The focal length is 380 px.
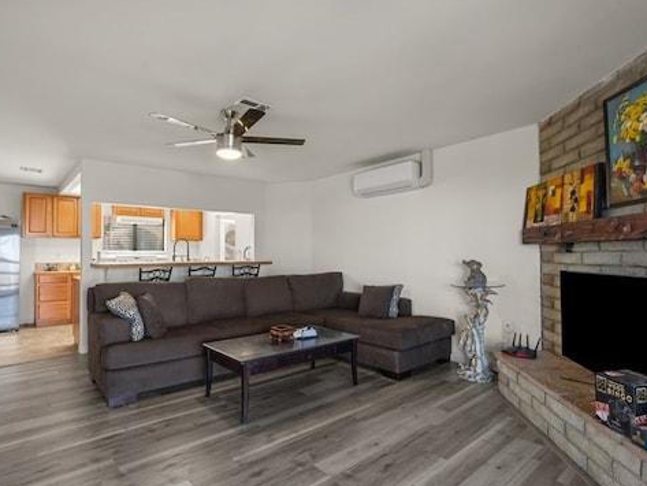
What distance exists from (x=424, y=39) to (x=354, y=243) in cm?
368

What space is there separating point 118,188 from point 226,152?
2.72m

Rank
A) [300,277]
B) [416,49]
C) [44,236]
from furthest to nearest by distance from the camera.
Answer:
1. [44,236]
2. [300,277]
3. [416,49]

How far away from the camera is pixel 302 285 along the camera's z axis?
5.35 meters

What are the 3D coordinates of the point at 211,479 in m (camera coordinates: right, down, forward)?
(-0.62, 1.32, 2.11)

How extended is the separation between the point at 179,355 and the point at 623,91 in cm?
395

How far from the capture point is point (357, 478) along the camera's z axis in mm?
2100

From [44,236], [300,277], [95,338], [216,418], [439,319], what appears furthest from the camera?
[44,236]

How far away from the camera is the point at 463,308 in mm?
4267

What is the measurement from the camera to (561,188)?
3.10 m

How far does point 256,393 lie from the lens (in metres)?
3.40

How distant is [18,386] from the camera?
11.9 feet

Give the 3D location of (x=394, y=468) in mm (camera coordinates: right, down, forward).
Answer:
(423, 1332, 2190)

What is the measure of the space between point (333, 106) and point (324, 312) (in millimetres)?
2755

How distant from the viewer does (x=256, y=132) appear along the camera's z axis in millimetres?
3875

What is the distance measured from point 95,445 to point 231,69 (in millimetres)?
2628

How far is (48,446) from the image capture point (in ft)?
8.16

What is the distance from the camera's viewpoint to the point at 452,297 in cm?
438

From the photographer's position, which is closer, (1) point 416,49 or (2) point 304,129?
(1) point 416,49

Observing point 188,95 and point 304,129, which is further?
point 304,129

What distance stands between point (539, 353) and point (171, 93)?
3.70 metres

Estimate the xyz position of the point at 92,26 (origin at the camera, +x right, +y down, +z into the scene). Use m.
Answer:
(-1.25, -1.17, 2.12)

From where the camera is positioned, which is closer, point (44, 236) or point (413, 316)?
point (413, 316)
